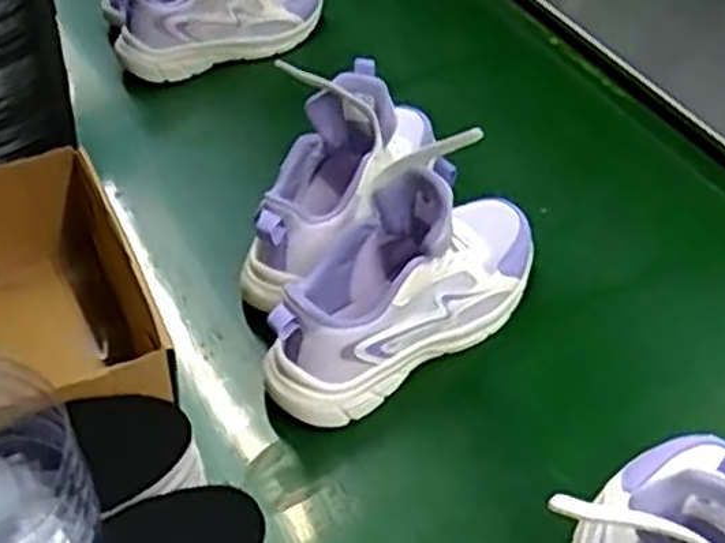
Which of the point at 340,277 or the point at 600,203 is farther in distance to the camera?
the point at 600,203

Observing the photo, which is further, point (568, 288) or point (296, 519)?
point (568, 288)

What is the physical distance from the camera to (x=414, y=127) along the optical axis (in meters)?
0.781

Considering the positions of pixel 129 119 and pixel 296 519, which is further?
pixel 129 119

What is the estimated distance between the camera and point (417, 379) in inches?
26.40

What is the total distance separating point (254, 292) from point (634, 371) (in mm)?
287

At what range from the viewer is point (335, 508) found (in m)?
0.591

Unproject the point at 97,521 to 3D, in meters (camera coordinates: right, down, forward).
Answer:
(-0.135, 0.128, 0.455)

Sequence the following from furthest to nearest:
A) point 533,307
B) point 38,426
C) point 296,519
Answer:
1. point 533,307
2. point 296,519
3. point 38,426

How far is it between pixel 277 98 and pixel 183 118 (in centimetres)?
11.6

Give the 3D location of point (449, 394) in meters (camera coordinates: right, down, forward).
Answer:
(0.064, 0.090, 0.656)

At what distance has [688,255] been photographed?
2.446ft

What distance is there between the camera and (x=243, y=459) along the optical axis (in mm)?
610

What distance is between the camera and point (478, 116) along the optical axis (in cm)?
86.6

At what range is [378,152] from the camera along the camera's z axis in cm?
68.3

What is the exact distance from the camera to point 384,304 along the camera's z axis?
600 millimetres

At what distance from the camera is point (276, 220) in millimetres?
628

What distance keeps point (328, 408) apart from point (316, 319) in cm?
6.9

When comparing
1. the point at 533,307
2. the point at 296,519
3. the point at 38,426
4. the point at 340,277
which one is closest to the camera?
the point at 38,426

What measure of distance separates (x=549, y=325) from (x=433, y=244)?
0.469ft

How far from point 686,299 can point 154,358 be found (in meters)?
0.424

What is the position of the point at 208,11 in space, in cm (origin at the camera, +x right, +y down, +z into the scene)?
(-15.0, -25.3, 86.8)

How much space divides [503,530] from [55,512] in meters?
0.274
